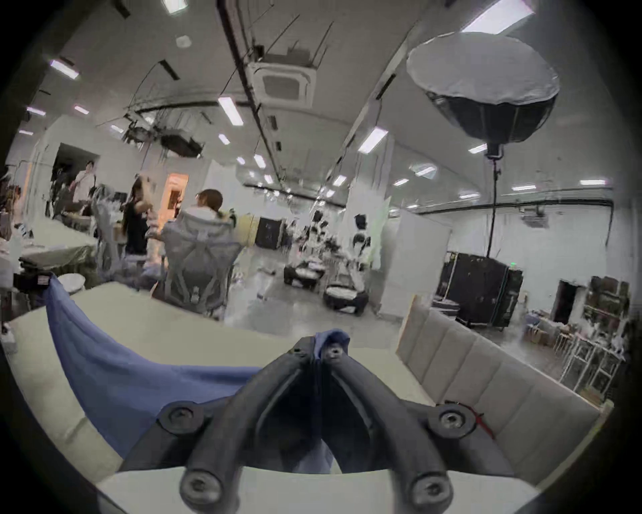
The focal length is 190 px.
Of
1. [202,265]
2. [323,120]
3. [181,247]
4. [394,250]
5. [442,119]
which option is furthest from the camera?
[323,120]

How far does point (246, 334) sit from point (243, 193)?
25.377ft

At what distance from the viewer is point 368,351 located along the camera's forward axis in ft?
3.304

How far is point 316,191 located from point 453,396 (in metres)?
8.451

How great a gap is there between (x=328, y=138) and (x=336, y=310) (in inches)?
240.75

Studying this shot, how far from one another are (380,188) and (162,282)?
6.030 meters

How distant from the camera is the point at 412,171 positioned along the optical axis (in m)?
6.283

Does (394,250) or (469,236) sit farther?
(469,236)

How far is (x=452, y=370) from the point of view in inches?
22.08

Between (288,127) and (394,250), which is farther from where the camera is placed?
(288,127)

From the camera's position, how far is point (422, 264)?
2881 mm

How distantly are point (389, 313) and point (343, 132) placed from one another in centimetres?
592.6

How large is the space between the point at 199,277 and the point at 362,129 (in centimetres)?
645.6

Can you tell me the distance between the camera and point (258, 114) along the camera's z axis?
3.598 meters

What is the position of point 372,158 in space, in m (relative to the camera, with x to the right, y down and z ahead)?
(1.685, -3.257, 5.588)

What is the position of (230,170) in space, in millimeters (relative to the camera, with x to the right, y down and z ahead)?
(-3702, -3516, 6691)

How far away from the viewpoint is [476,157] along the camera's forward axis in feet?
14.127

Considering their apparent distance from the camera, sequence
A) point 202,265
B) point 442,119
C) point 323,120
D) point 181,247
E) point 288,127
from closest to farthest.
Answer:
point 181,247 < point 202,265 < point 442,119 < point 323,120 < point 288,127

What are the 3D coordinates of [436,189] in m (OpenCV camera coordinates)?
(4.727, -2.760, 6.548)

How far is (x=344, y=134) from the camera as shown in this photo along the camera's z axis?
5.715 metres

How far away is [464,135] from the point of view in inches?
145.88

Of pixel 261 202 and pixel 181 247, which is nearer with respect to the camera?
pixel 181 247

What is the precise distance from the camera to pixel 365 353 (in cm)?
97.2
